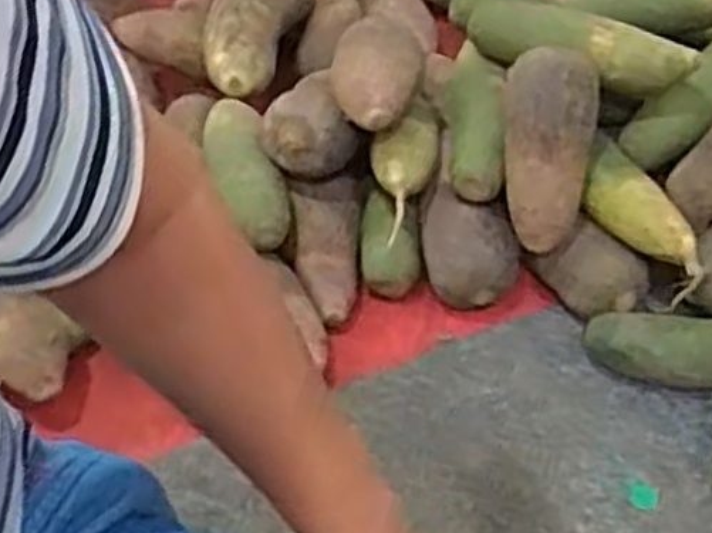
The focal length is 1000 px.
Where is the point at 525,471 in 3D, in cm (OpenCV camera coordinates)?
(12.8, 15.5, 75.1)

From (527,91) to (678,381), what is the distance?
10.12 inches

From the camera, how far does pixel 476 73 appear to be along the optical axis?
0.877 m

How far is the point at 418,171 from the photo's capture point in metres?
0.808

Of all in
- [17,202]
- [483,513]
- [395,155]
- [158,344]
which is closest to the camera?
[17,202]

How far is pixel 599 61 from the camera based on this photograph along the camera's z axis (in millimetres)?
777

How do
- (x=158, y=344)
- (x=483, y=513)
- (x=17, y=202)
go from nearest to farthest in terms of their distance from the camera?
(x=17, y=202) < (x=158, y=344) < (x=483, y=513)

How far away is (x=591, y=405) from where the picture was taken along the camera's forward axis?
0.783 m

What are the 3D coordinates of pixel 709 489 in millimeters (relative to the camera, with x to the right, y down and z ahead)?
(264, 167, 724)

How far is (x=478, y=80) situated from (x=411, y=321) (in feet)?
0.719

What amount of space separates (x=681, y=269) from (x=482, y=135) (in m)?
0.194

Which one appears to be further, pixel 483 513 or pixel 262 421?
pixel 483 513

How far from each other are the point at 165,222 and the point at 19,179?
4.50 inches

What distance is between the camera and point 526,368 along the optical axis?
80.8 centimetres

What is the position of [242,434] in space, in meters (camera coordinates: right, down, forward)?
(-0.046, 0.070, 0.430)

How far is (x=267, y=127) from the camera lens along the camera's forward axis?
826mm

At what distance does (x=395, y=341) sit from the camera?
0.869m

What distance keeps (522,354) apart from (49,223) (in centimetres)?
58.9

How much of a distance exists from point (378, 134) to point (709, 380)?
0.328 meters

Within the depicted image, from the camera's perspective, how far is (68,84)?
0.912 ft

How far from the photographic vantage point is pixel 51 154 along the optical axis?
0.885 ft

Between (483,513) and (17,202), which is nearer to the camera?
(17,202)

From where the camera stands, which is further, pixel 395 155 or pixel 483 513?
pixel 395 155
